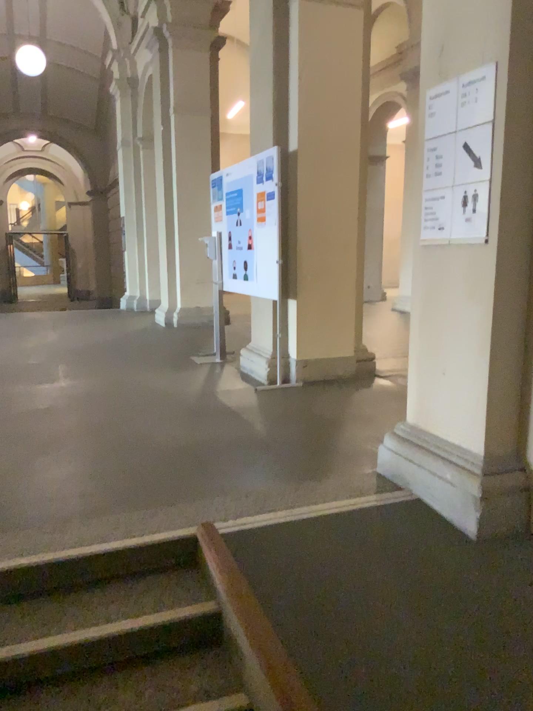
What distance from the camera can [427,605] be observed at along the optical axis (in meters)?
1.99

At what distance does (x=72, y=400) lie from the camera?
177 inches

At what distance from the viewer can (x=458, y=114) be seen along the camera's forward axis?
2.43 meters

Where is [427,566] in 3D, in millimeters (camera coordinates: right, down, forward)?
(610, 823, 2211)

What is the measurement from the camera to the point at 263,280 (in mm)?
4844

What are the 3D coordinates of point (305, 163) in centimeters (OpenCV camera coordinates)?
(32, -149, 477)

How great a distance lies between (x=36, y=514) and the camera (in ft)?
8.45

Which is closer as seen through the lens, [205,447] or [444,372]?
[444,372]

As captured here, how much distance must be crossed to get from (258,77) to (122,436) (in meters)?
3.11

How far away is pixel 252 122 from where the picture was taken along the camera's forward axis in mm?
4930

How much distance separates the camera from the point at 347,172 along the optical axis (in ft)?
16.2

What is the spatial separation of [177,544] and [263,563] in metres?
0.40

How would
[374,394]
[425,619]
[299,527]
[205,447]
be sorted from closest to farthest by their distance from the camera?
1. [425,619]
2. [299,527]
3. [205,447]
4. [374,394]

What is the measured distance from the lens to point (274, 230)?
15.5 feet

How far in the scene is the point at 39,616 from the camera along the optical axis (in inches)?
81.2

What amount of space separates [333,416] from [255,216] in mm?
1774

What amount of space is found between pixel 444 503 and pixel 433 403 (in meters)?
0.45

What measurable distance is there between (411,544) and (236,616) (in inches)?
33.6

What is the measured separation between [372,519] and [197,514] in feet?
2.49

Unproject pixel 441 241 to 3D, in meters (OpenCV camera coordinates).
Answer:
(0.78, -0.47, 2.60)

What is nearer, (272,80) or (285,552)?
(285,552)

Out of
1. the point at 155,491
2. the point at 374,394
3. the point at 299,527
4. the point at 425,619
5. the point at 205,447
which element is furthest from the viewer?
the point at 374,394
